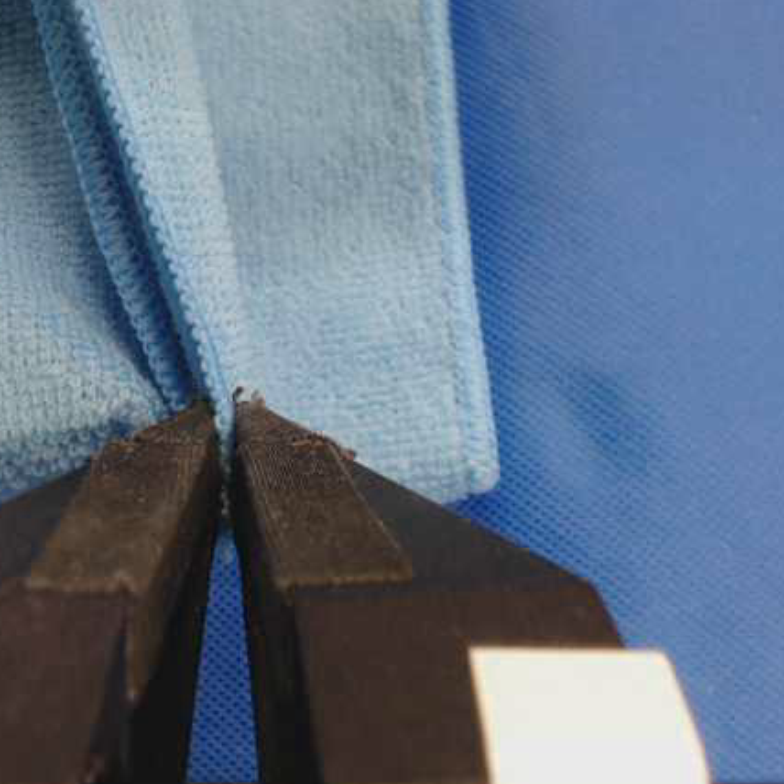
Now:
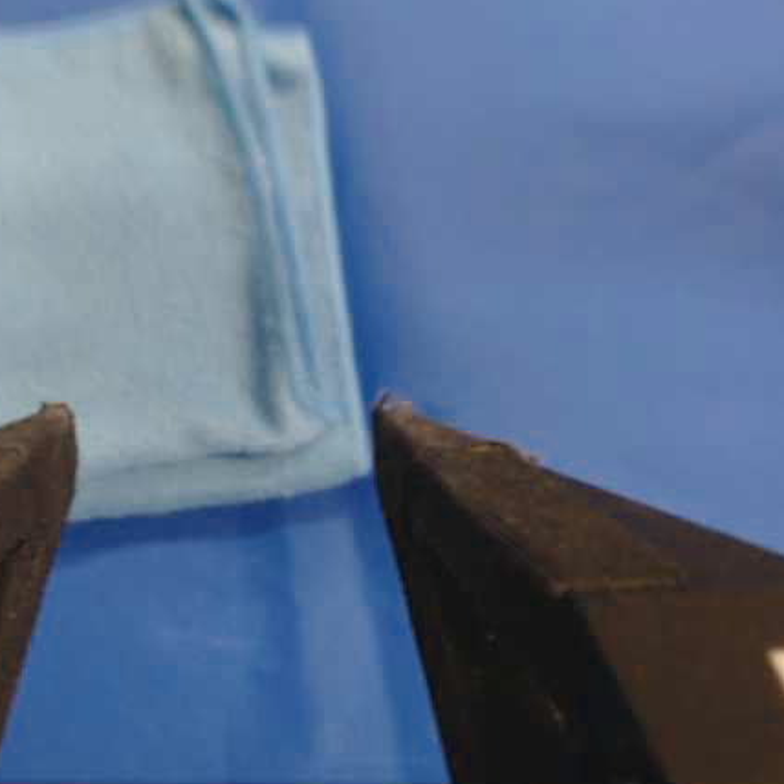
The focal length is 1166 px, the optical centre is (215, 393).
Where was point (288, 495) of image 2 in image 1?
hidden
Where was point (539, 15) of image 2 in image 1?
out of view
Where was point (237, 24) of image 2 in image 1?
out of view
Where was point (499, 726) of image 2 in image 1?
on the gripper
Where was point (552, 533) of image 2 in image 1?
on the gripper
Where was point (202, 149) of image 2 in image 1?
out of view
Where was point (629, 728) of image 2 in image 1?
on the gripper
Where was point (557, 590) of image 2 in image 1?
on the gripper
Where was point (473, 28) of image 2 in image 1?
out of view
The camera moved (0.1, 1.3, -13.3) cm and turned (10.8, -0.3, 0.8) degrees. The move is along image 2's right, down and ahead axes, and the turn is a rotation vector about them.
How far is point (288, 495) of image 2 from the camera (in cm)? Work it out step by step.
Match in image 1: hidden, so can't triangulate
Depth ≈ 28.8 cm
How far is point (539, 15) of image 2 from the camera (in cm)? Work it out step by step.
Match in image 1: out of view, so can't triangulate
Depth ≈ 33.5 cm
